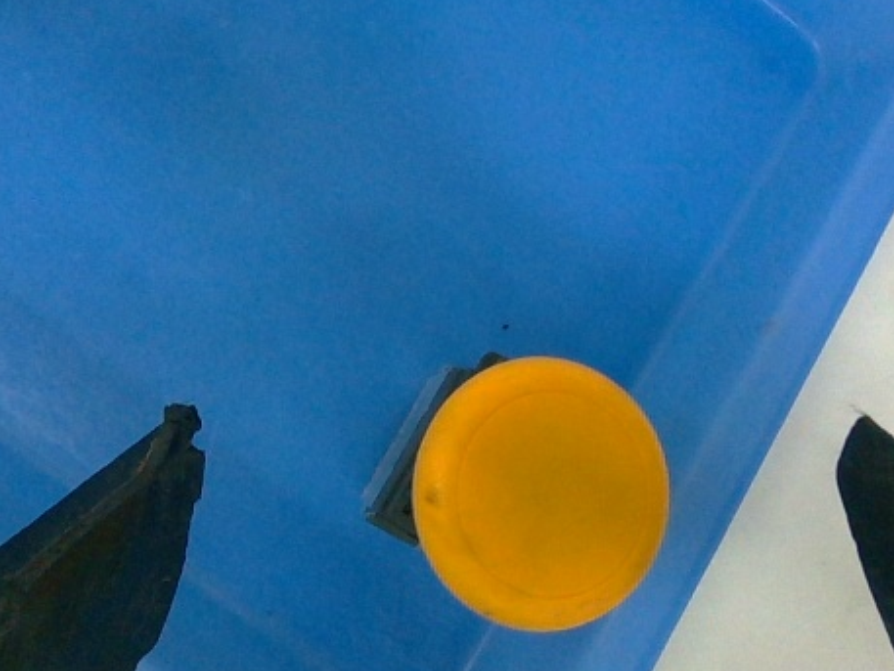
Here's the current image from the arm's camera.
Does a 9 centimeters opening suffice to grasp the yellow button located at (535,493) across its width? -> Yes.
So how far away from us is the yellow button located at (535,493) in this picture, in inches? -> 4.2
